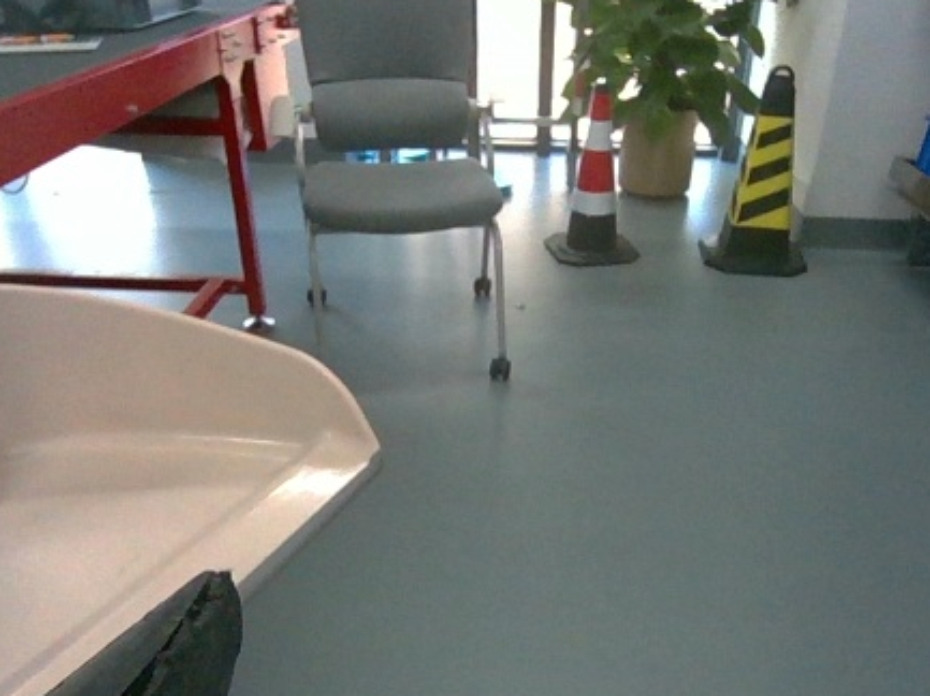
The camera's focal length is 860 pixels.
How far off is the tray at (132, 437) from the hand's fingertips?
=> The tray at (132, 437) is 0.233 m away.
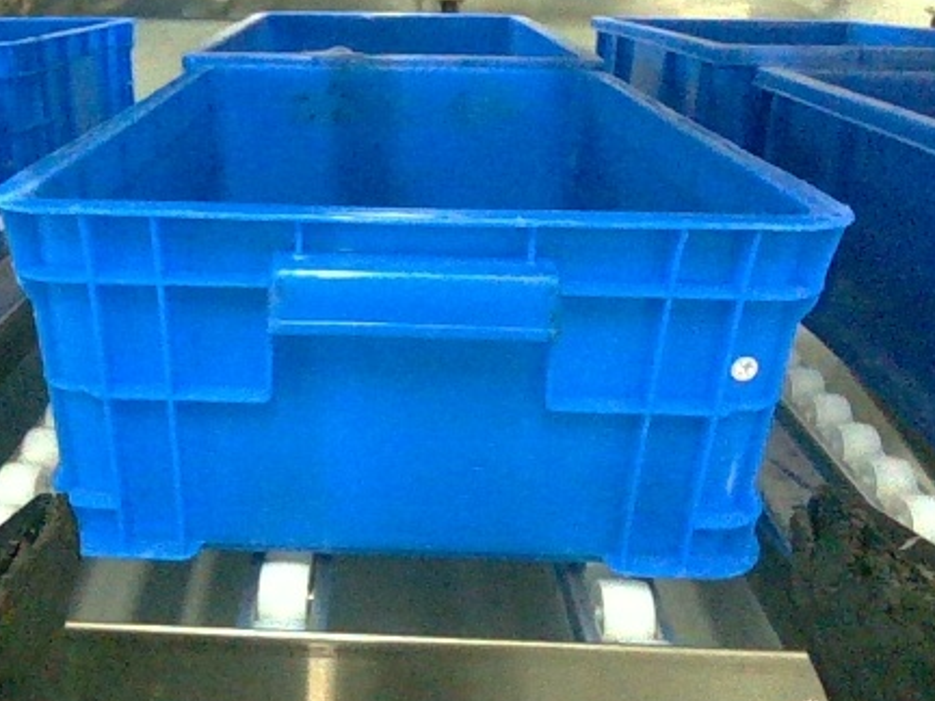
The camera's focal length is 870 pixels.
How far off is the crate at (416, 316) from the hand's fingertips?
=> The crate at (416, 316) is 0.214 m away.
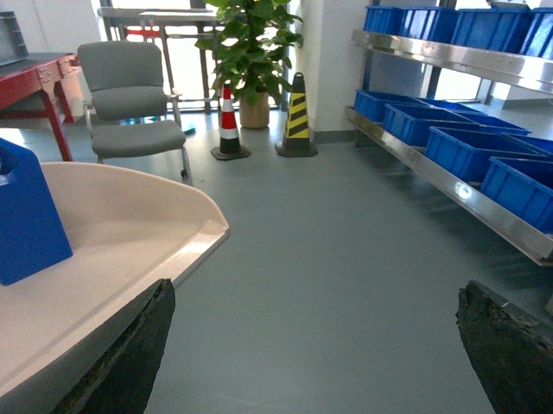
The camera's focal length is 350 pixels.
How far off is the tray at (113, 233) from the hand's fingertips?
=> The tray at (113, 233) is 0.232 m away.
